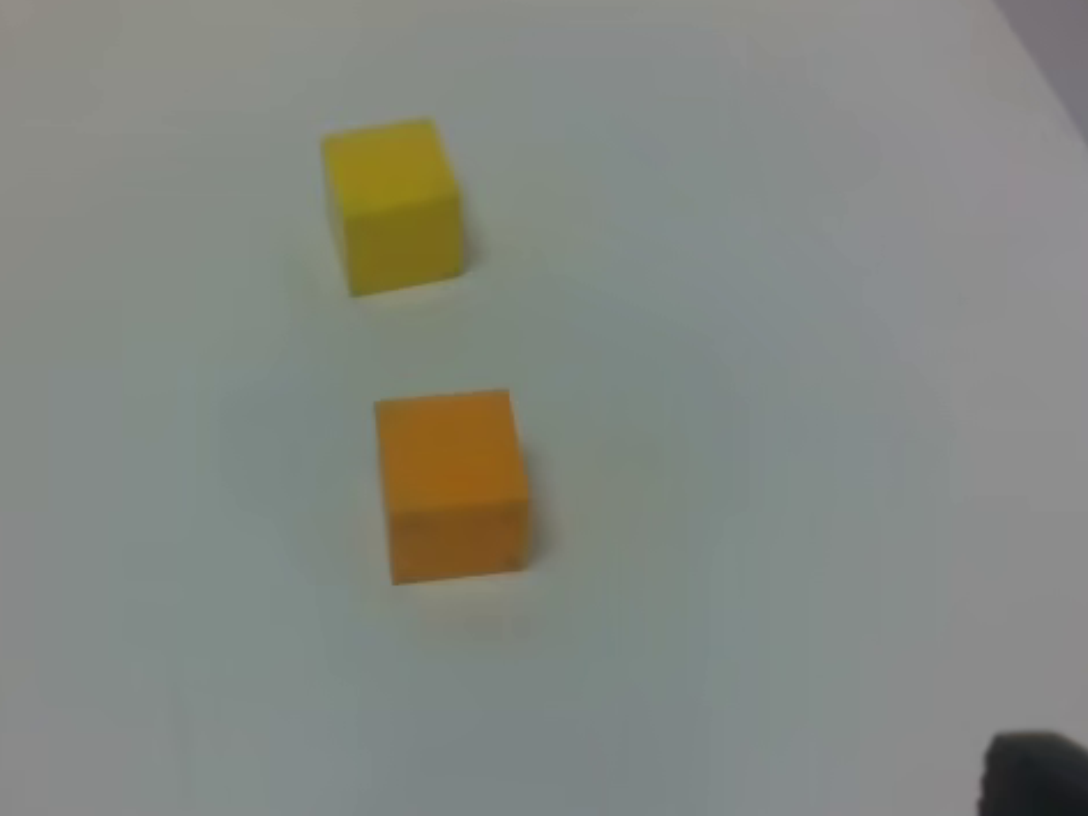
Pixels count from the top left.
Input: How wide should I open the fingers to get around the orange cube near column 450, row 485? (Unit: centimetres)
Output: 4.0 cm
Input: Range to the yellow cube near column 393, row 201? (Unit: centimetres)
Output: Maybe 46.1 cm.
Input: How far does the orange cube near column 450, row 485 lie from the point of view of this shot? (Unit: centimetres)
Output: It's 39.1 cm away.
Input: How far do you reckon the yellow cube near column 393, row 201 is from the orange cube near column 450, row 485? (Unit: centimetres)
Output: Approximately 11.8 cm.
